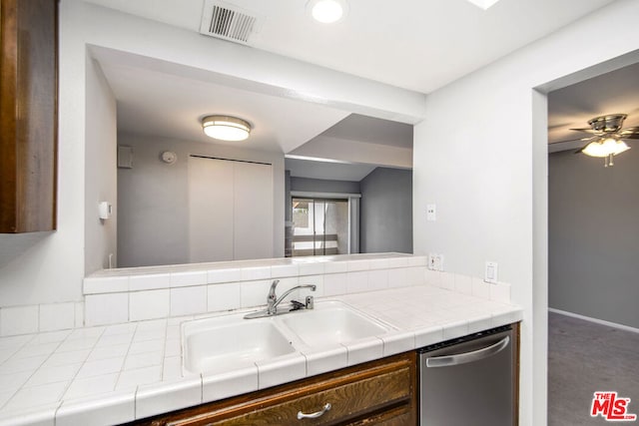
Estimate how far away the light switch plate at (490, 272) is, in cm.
165.6
